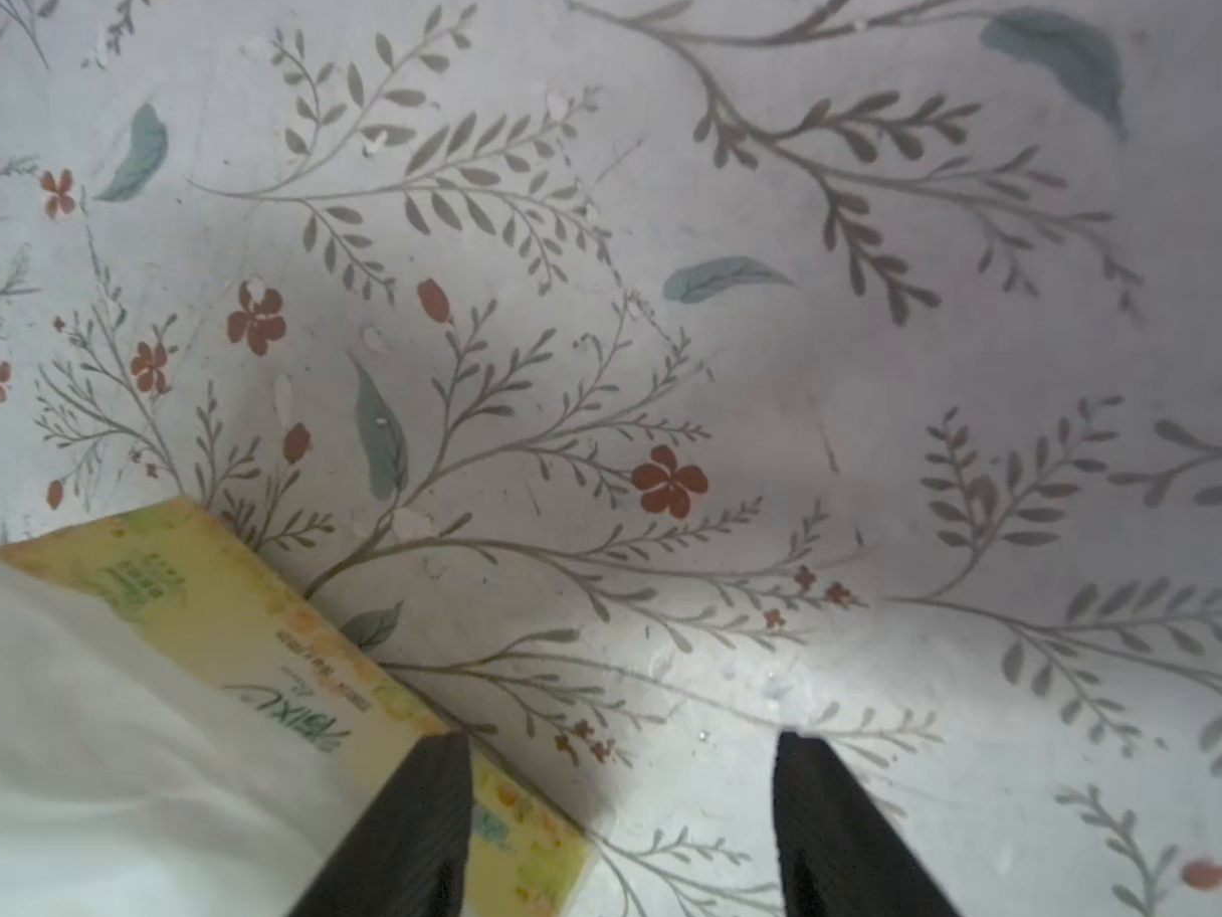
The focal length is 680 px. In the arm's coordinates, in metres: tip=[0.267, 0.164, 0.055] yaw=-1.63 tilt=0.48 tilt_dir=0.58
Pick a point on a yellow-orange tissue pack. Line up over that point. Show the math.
Yellow-orange tissue pack: at (215, 610)
Spot straight below the gripper: (690, 640)
Error right in the image ≈ -0.095 m
Error up in the image ≈ 0.004 m
Image right, in the arm's axes = (cos(yaw), sin(yaw)) = (cos(-1.63), sin(-1.63)) = (-0.059, -0.998)
Image up, in the arm's axes = (-sin(yaw), cos(yaw)) = (0.998, -0.059)
Move = error right · image right + error up · image up = -0.095 · (-0.059, -0.998) + 0.004 · (0.998, -0.059) = (0.010, 0.095) m
Target = tip + move = (0.267, 0.164) + (0.010, 0.095) = (0.277, 0.259) m
Distance to move = √(0.010² + 0.095²) = 0.096 m
Lined up to begin with (within 0.02 m)? 0.096 ≥ 0.02, so no
